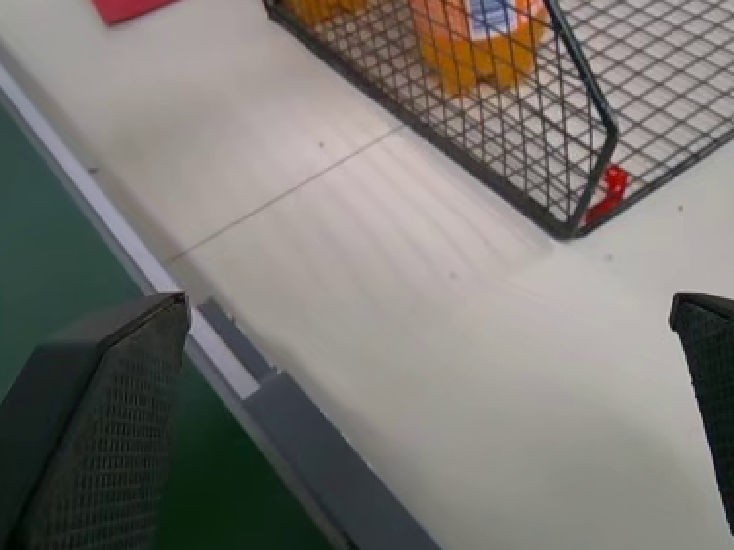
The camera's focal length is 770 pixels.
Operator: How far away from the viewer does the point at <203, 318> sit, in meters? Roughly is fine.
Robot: The depth is 0.20 m.
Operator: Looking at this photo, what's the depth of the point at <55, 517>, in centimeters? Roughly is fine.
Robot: Maybe 6 cm.
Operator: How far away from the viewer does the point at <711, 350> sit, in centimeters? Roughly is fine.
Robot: Depth: 10 cm.
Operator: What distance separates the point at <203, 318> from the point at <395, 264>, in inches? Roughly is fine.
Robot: That's roughly 5 in.
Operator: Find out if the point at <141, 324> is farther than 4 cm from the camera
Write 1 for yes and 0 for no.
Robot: 1
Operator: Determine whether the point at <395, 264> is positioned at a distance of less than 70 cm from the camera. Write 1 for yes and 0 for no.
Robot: 1
